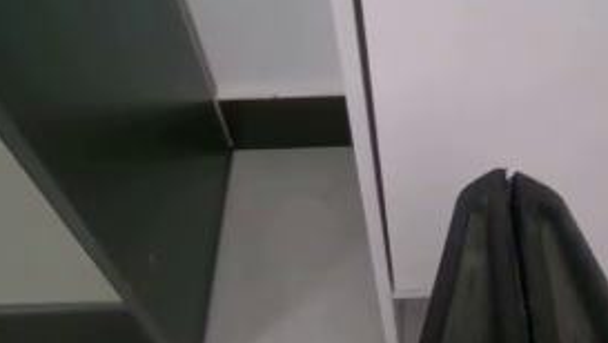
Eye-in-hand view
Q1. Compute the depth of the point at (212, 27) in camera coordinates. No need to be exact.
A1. 0.61 m

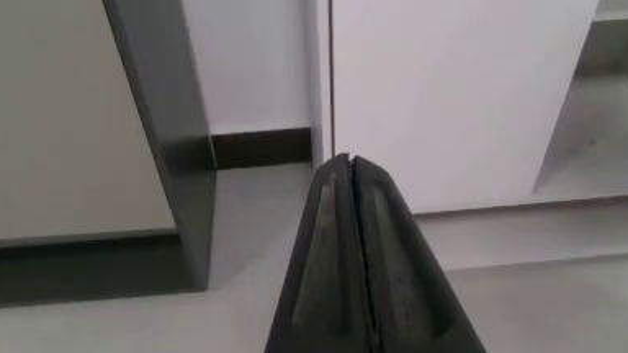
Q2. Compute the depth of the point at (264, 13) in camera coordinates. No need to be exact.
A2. 0.67 m

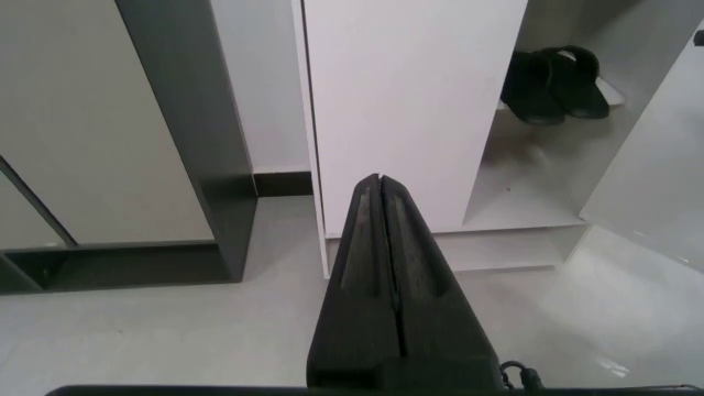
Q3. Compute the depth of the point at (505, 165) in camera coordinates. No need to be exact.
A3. 0.67 m

